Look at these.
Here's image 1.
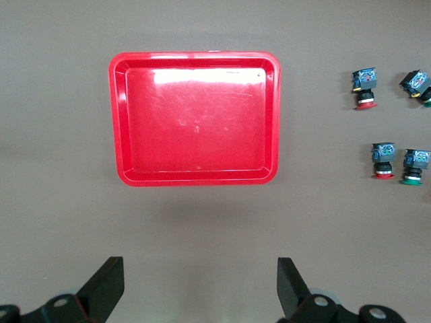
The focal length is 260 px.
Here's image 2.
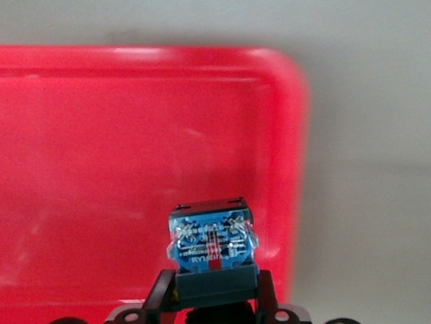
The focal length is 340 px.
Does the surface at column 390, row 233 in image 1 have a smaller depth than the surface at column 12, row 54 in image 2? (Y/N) N.
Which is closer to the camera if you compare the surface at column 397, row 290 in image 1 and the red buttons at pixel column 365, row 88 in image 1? red buttons at pixel column 365, row 88 in image 1
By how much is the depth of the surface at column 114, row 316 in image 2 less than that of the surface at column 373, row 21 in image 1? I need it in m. 0.386
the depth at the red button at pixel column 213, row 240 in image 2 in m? 0.148
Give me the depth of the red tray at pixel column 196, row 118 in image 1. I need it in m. 0.543
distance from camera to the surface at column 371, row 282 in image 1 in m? 0.638
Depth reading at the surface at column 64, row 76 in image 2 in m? 0.247
